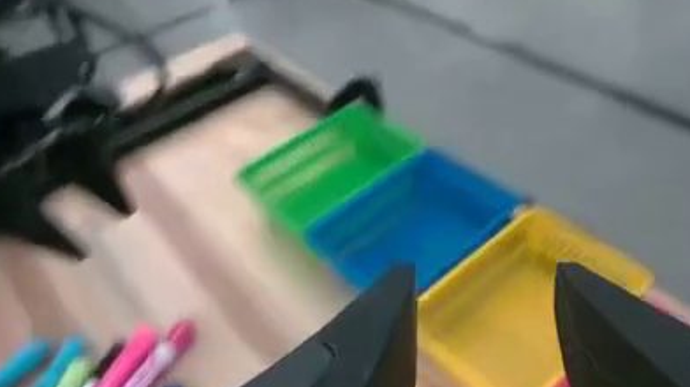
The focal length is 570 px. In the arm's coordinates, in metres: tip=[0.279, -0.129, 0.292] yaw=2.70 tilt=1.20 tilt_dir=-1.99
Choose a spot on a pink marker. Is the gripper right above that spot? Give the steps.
Pink marker: pixel (176, 342)
Where the gripper would land: below the picture
Gap right in the picture: about -0.233 m
Gap up in the picture: about 0.186 m
Picture right, in the arm's axes = (cos(yaw), sin(yaw)) = (cos(2.70), sin(2.70)) = (-0.904, 0.427)
Picture up, in the arm's axes = (-sin(yaw), cos(yaw)) = (-0.427, -0.904)
Move = gap right * picture right + gap up * picture up = -0.233 * (-0.904, 0.427) + 0.186 * (-0.427, -0.904) = (0.131, -0.268) m
Goal = tip + move = (0.279, -0.129) + (0.131, -0.268) = (0.410, -0.397) m
Distance to move = sqrt(0.131^2 + (-0.268)^2) = 0.298 m
Lined up (within 0.02 m)? 0.298 >= 0.02, so no
